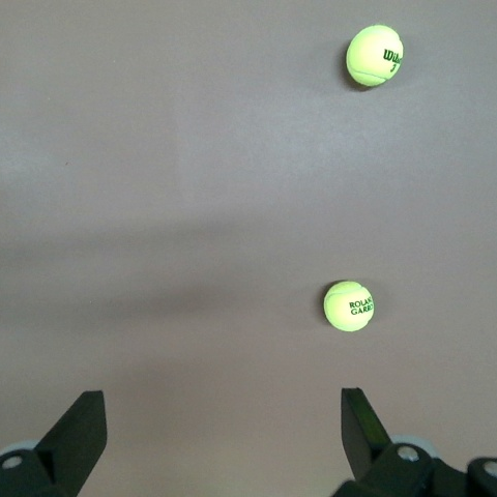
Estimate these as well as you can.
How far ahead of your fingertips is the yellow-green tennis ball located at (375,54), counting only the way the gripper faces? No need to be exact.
33 centimetres

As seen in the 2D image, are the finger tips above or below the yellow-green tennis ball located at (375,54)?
below

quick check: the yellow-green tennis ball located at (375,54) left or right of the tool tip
right

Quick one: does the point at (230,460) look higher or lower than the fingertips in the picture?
lower

